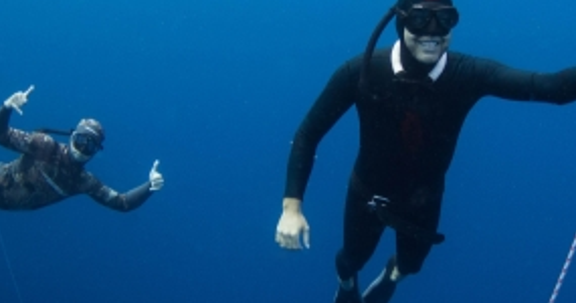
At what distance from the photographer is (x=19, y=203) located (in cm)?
601

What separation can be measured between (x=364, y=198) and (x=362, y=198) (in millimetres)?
22

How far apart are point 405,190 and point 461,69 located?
0.84 m

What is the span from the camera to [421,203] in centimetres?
310

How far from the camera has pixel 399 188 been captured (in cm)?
306

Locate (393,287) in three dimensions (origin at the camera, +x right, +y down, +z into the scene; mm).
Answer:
(854, 1062, 4237)

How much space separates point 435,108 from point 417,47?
1.26ft

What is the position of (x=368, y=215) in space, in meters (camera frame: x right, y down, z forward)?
(0.53, 0.39, 3.36)

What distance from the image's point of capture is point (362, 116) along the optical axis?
2887mm

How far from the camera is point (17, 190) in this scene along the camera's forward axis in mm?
5941

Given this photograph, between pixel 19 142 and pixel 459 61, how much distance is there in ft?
14.5

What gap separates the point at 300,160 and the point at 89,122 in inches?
123

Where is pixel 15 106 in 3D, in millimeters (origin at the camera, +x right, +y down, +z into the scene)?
(-2159, -385, 5059)

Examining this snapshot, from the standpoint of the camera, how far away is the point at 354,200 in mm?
3374

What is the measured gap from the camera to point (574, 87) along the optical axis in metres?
2.02

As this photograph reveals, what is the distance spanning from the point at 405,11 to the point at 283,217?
3.90 ft

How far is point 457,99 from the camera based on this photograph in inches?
101

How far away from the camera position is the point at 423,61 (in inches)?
95.6
